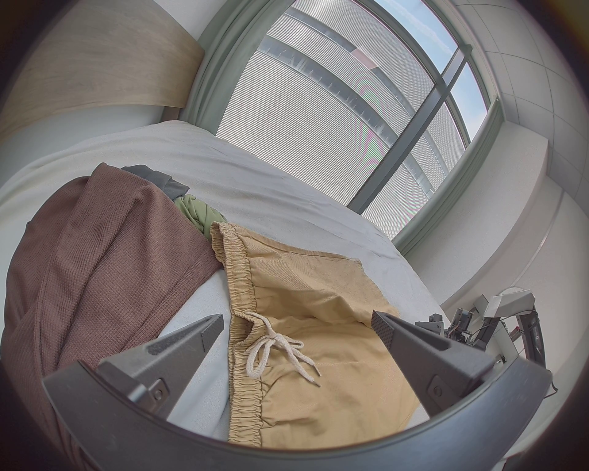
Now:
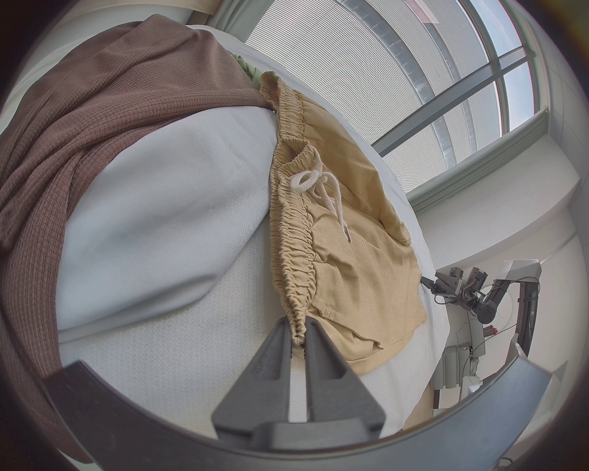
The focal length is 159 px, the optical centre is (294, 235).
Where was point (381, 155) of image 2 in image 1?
[360, 211]
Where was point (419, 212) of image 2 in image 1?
[410, 251]
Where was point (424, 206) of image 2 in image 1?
[414, 245]
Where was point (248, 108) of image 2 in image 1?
[199, 290]
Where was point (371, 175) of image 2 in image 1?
[335, 302]
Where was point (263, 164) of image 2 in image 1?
[221, 350]
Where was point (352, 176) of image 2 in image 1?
[313, 312]
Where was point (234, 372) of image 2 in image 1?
out of view
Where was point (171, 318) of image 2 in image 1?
out of view
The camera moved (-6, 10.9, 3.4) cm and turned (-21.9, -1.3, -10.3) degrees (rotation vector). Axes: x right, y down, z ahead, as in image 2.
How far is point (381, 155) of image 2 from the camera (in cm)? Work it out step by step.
In image 1: (360, 211)
Lens distortion: too large to triangulate
Depth ≈ 124.9 cm
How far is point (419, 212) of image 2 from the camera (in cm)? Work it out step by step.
In image 1: (410, 251)
Lens distortion: too large to triangulate
Depth ≈ 166.6 cm
